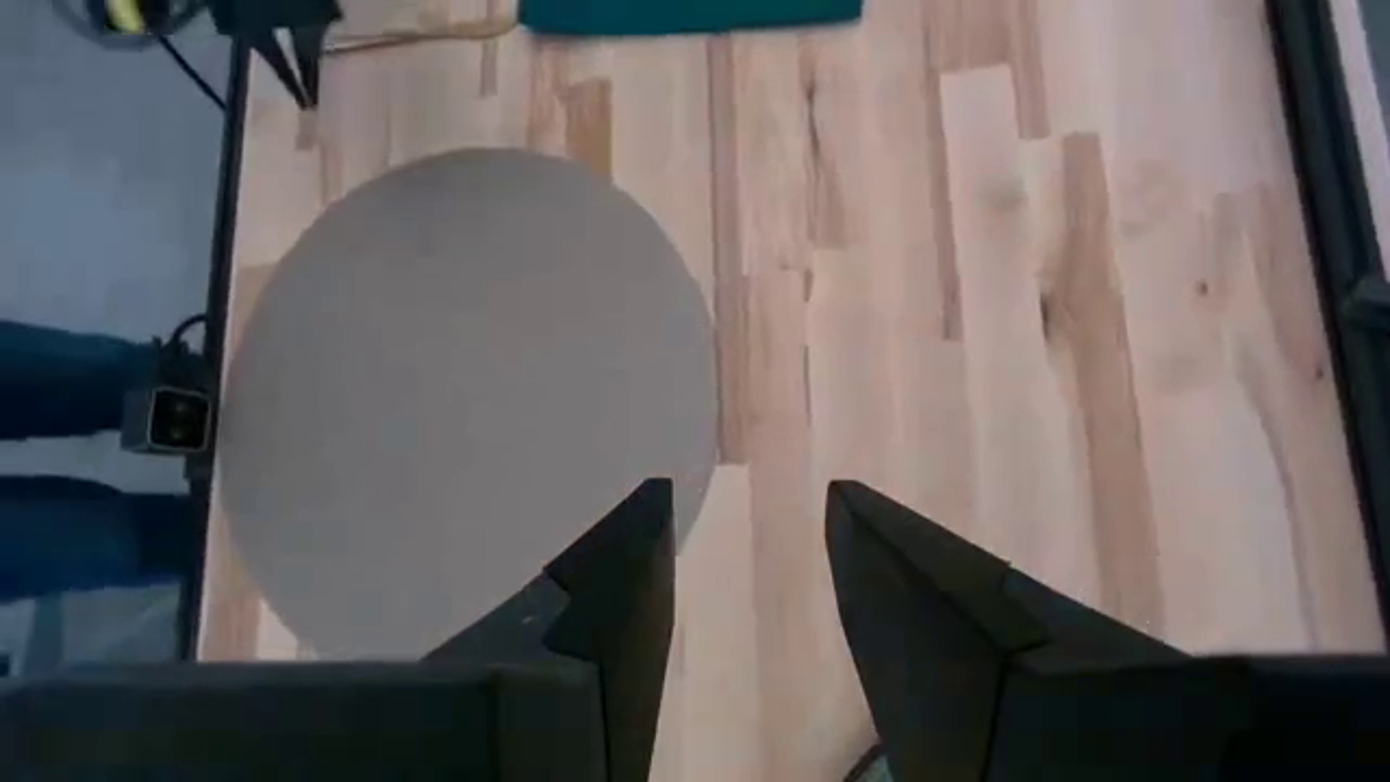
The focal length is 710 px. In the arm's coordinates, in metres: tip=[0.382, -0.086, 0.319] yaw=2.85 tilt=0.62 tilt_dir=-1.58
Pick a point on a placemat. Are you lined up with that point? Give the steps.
Placemat: pixel (470, 392)
Where the gripper would land, going straight down: (816, 547)
Gap right in the image ≈ -0.230 m
Gap up in the image ≈ 0.105 m
Image right, in the arm's axes = (cos(yaw), sin(yaw)) = (cos(2.85), sin(2.85)) = (-0.958, 0.287)
Image up, in the arm's axes = (-sin(yaw), cos(yaw)) = (-0.287, -0.958)
Move = gap right × image right + gap up × image up = -0.230 × (-0.958, 0.287) + 0.105 × (-0.287, -0.958) = (0.190, -0.167) m
Target = tip + move = (0.382, -0.086) + (0.190, -0.167) = (0.572, -0.253) m
Length of the move = √(0.190² + (-0.167)²) = 0.253 m
Lined up (within 0.02 m)? 0.253 ≥ 0.02, so no
